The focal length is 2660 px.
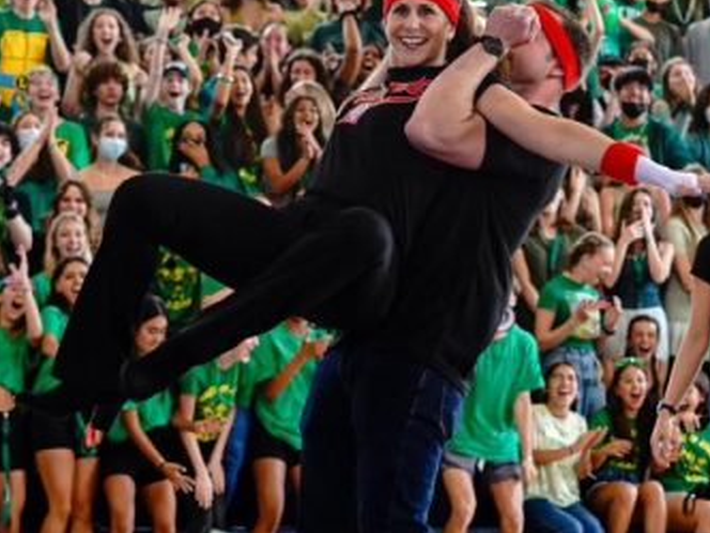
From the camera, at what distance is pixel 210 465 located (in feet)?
49.1

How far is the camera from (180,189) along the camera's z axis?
5.96 meters

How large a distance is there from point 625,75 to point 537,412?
2701 millimetres

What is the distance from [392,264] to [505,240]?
0.38m

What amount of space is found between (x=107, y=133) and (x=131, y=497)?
7.26 ft

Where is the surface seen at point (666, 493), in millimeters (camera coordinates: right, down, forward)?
(1923, 1401, 16420)

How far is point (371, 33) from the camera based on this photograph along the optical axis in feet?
57.6

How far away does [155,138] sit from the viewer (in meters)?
16.1

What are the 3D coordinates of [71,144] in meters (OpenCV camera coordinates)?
(-1.68, -0.72, 15.80)

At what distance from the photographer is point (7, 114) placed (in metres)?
16.2

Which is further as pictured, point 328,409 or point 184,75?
point 184,75

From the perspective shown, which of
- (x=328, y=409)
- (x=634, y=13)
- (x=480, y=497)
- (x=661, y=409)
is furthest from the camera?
(x=634, y=13)

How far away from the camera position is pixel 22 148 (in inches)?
608

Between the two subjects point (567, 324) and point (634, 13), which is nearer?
point (567, 324)

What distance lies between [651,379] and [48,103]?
4.06 meters

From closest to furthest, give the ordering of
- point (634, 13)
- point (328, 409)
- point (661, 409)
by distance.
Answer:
1. point (328, 409)
2. point (661, 409)
3. point (634, 13)

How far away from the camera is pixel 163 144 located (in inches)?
632

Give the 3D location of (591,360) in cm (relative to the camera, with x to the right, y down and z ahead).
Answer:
(144, 57, 1620)

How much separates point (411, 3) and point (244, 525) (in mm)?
9469

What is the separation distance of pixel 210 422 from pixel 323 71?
2.94 meters

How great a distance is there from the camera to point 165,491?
14747 mm

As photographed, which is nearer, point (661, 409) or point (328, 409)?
point (328, 409)

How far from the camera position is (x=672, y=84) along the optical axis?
1805cm
